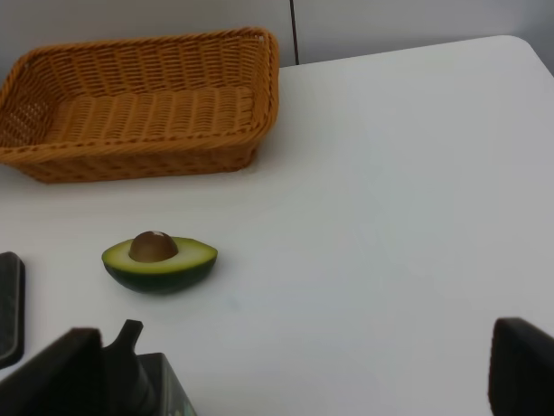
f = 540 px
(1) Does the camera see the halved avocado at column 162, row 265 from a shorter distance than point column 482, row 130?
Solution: Yes
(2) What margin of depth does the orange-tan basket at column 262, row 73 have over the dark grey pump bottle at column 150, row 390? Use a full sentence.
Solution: Relative to the camera, the orange-tan basket at column 262, row 73 is deeper than the dark grey pump bottle at column 150, row 390 by 296 mm.
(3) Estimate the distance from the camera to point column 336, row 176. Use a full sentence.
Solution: The distance between the lens and point column 336, row 176 is 536 mm.
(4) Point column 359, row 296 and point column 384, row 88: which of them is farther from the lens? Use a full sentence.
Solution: Of the pair point column 359, row 296 and point column 384, row 88, the one farther out is point column 384, row 88.
